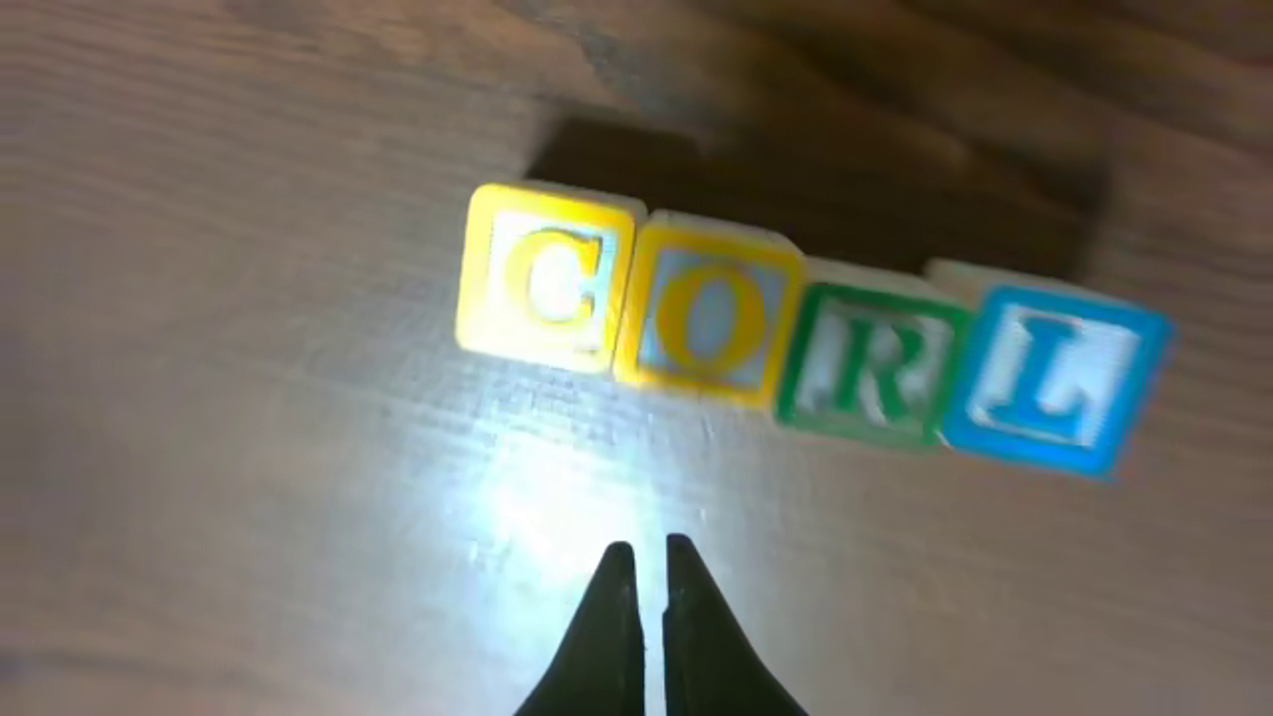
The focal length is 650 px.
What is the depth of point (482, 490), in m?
0.16
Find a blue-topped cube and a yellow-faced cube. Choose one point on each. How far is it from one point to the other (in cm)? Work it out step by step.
Blue-topped cube: at (1063, 357), depth ≈ 11.0 cm
Yellow-faced cube: at (719, 269), depth ≈ 11.2 cm
Gap across the image ≈ 6.1 cm
Depth gap = 11.2 - 11.0 = 0.2 cm
Total distance = sqrt(gap across the image^2 + depth gap^2) = sqrt(6.1^2 + 0.2^2) = 6.1 cm
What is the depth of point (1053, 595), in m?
0.15
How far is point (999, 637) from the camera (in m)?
0.16
